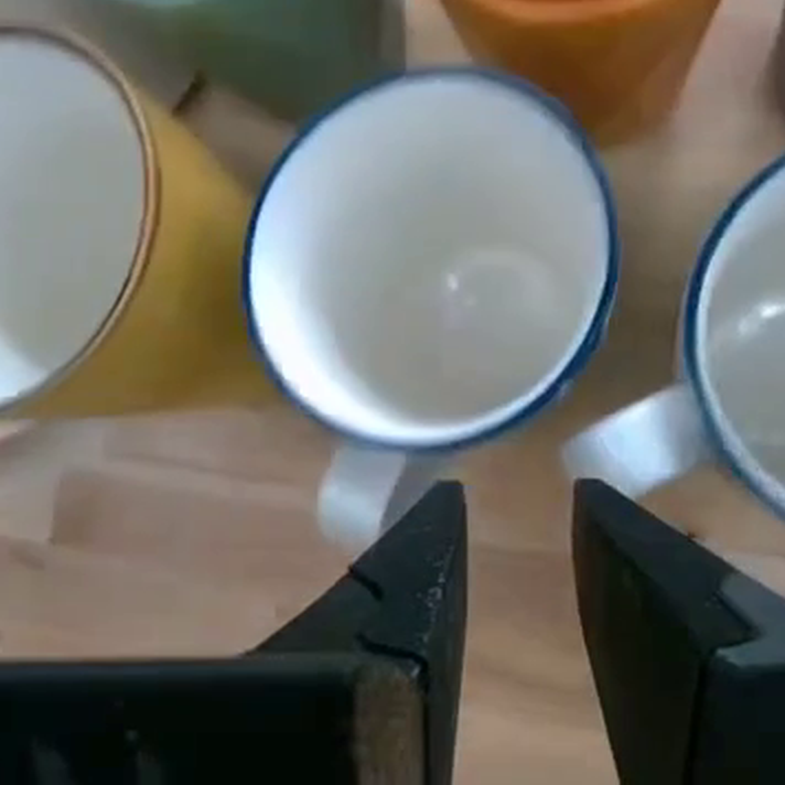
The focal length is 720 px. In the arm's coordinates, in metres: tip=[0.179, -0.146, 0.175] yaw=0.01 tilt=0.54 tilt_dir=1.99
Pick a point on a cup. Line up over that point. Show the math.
Cup: pixel (433, 241)
Spot straight below the gripper: (587, 493)
Error right in the image ≈ -0.042 m
Error up in the image ≈ 0.078 m
Image right, in the arm's axes = (cos(yaw), sin(yaw)) = (cos(0.01), sin(0.01)) = (1.000, 0.010)
Image up, in the arm's axes = (-sin(yaw), cos(yaw)) = (-0.010, 1.000)
Move = error right · image right + error up · image up = -0.042 · (1.000, 0.010) + 0.078 · (-0.010, 1.000) = (-0.043, 0.078) m
Goal = tip + move = (0.179, -0.146) + (-0.043, 0.078) = (0.136, -0.068) m
Distance to move = √((-0.043)² + 0.078²) = 0.089 m
Lined up before moving (within 0.02 m)? 0.089 ≥ 0.02, so no
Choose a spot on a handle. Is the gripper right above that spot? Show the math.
Handle: pixel (644, 444)
Spot straight below the gripper: (587, 493)
Error right in the image ≈ 0.019 m
Error up in the image ≈ 0.012 m
Image right, in the arm's axes = (cos(yaw), sin(yaw)) = (cos(0.01), sin(0.01)) = (1.000, 0.010)
Image up, in the arm's axes = (-sin(yaw), cos(yaw)) = (-0.010, 1.000)
Move = error right · image right + error up · image up = 0.019 · (1.000, 0.010) + 0.012 · (-0.010, 1.000) = (0.019, 0.012) m
Goal = tip + move = (0.179, -0.146) + (0.019, 0.012) = (0.198, -0.134) m
Distance to move = √(0.019² + 0.012²) = 0.022 m
Lined up (within 0.02 m)? 0.022 ≥ 0.02, so no
